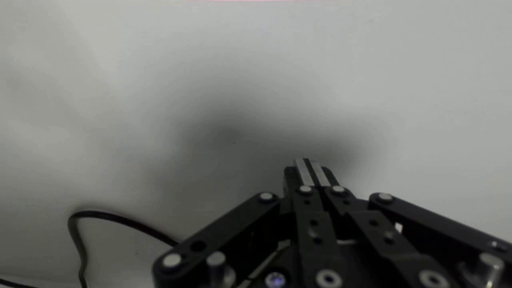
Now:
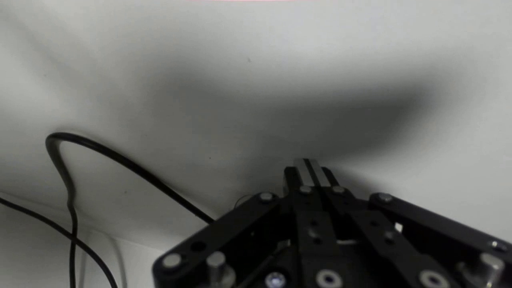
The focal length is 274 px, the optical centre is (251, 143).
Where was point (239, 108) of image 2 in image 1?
[233, 173]
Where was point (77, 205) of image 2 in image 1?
[87, 274]
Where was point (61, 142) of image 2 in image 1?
[80, 219]
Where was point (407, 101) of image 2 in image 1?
[349, 155]
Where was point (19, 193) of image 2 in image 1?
[27, 272]
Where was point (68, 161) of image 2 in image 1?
[85, 234]
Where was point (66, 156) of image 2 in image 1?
[84, 230]
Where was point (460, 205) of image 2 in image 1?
hidden
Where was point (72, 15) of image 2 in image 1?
[105, 129]
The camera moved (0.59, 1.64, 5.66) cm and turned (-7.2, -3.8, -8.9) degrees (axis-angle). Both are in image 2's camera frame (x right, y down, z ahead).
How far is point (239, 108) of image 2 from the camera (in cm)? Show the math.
Match in image 1: (233, 173)
Lens distortion: small
With the camera's turn undone = (233, 173) rotated by (7.2, 3.8, 8.9) degrees = (249, 137)
Disparity in y = 137 − 108 = 29 px
Pixels from centre = 137 − 143 = -6 px
Depth = (focal length × move down − pixels from centre × move ahead) ÷ disparity = (274 × 1.64 − (-6) × 5.66) ÷ 29 = (449.36 − (-33.96)) ÷ 29 = 483.32 ÷ 29 = 16.7 cm
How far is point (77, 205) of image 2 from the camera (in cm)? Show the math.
Match in image 1: (87, 274)
Lens distortion: small
With the camera's turn undone = (87, 274) rotated by (7.2, 3.8, 8.9) degrees = (103, 207)
Disparity in x = 103 − 77 = 26 px
Pixels from centre = 103 − 251 = -148 px
Depth = (focal length × move right − pixels from centre × move ahead) ÷ disparity = (274 × 0.59 − (-148) × 5.66) ÷ 26 = (161.66 − (-837.68)) ÷ 26 = 999.34 ÷ 26 = 38.4 cm
